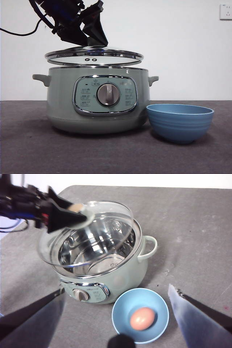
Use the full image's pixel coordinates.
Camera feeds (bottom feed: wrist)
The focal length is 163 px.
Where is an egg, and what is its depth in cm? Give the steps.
Pixel: (142, 318)
Opposite edges: (133, 328), (152, 309)
Apparent span = √((152 - 133)² + (328 - 309)²) = 27 px
True span ≈ 5.8 cm
Distance from the camera = focal length × true span / apparent span = 163 × 5.8 / 27 = 35.0 cm
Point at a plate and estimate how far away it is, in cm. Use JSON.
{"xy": [119, 310], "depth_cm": 38.1}
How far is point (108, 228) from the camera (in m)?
0.48
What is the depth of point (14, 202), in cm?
29.5
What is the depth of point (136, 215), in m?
0.67
